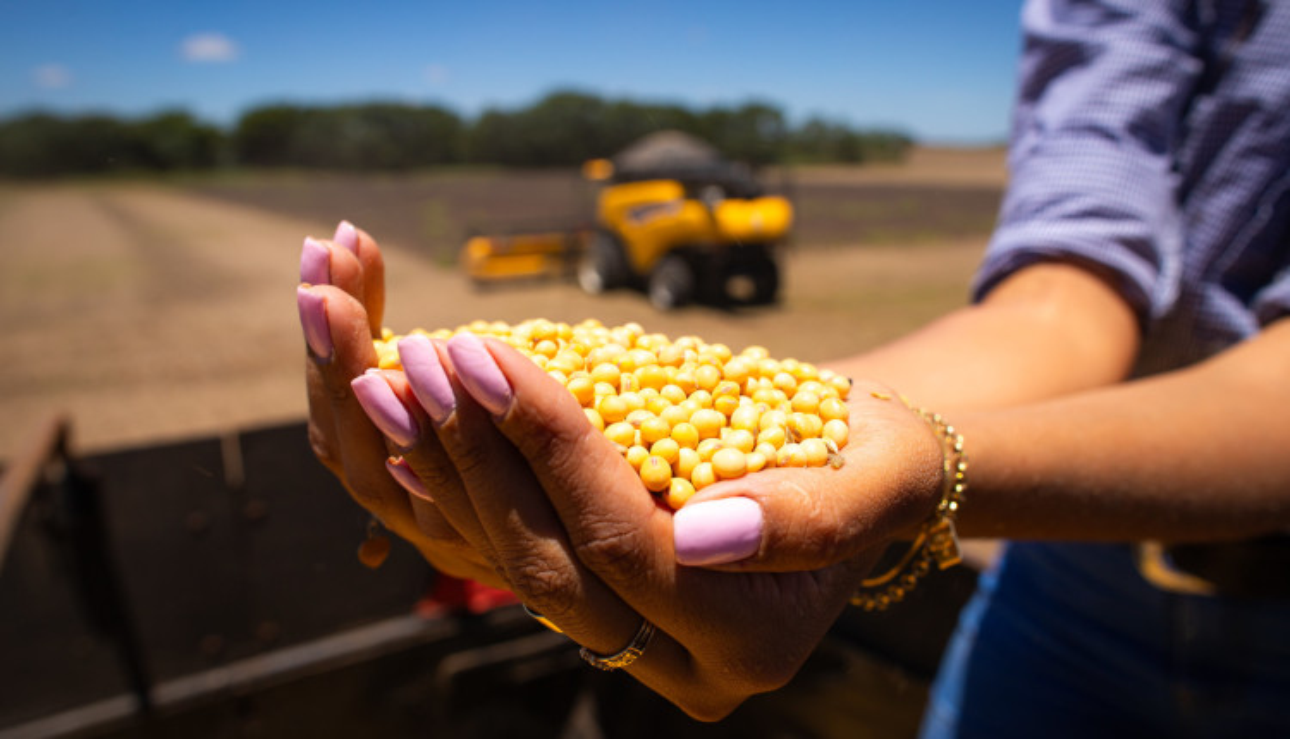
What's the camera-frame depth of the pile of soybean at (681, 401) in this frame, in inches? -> I'd say 10.8 in.
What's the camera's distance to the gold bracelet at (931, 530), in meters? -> The depth is 0.260 m.
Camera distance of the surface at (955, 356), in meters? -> Depth: 0.320 m.
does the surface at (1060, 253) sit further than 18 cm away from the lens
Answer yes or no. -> yes
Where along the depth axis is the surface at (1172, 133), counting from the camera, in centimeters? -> Depth: 36.4 cm.
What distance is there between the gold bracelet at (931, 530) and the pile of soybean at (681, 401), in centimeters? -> It's about 7.5 cm.
